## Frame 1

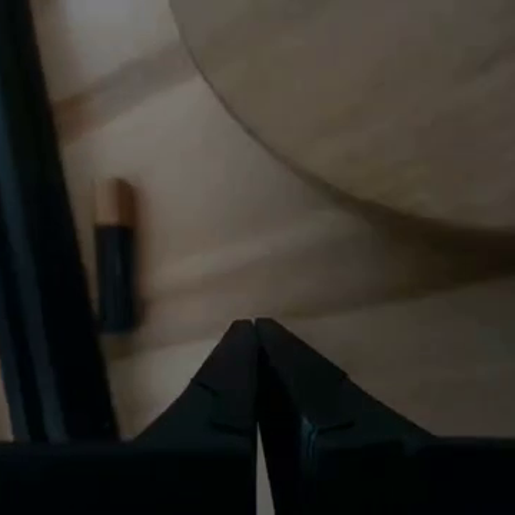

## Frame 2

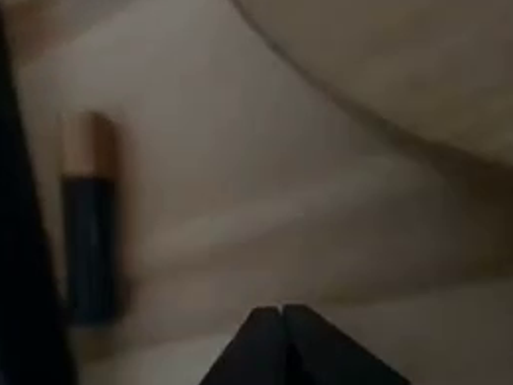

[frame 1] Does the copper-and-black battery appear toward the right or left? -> Left.
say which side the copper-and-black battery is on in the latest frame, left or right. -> Left.
